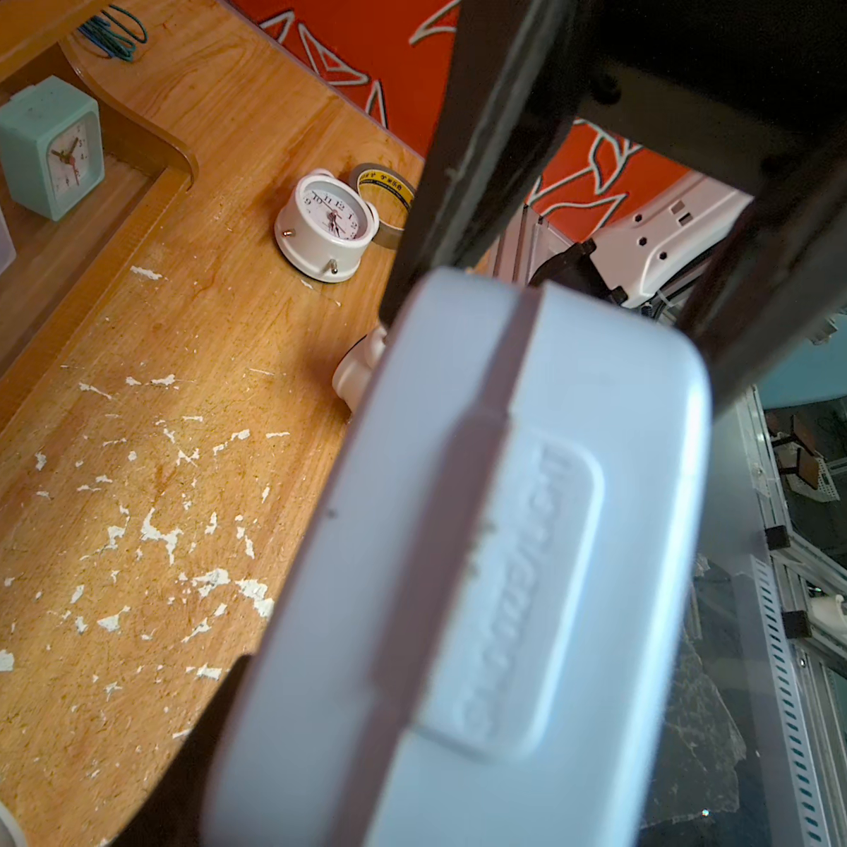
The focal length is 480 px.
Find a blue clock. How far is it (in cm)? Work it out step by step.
Pixel: (47, 125)
Opposite edges: (1, 164), (100, 133)
Size in pixels = sqrt((100 - 1)^2 + (164 - 133)^2) = 104 px
Real size: about 6.4 cm
Depth = focal length * real size / size in pixels = 480 * 6.4 / 104 = 29.5 cm
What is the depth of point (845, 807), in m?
0.495
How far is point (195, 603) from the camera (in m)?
0.292
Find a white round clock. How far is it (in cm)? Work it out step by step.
Pixel: (325, 221)
Opposite edges: (300, 269), (351, 188)
Size in pixels = sqrt((351 - 300)^2 + (269 - 188)^2) = 96 px
Real size: about 9.3 cm
Depth = focal length * real size / size in pixels = 480 * 9.3 / 96 = 46.5 cm
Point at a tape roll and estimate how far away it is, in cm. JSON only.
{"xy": [372, 174], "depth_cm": 53.9}
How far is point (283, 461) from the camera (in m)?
0.359
